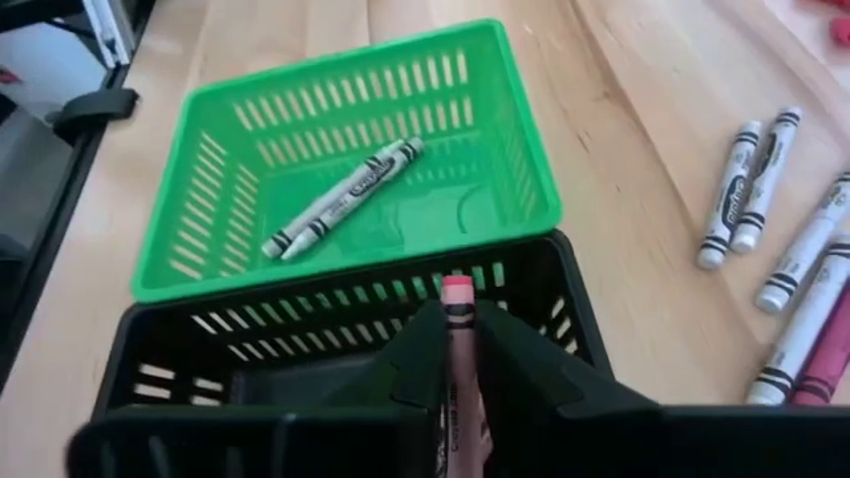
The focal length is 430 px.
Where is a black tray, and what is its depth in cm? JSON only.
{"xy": [332, 331], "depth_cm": 16.7}
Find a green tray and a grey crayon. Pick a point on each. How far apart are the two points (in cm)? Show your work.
Green tray: at (239, 158), depth ≈ 22.4 cm
Grey crayon: at (341, 203), depth ≈ 21.5 cm
Gap across the image ≈ 6.0 cm
Depth gap = 22.4 − 21.5 = 0.9 cm
Straight-line distance = √(gap across the image² + depth gap²) = √(6.0² + 0.9²) = 6.1 cm
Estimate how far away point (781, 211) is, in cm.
18.0
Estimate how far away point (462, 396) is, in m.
0.098
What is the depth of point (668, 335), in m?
0.164
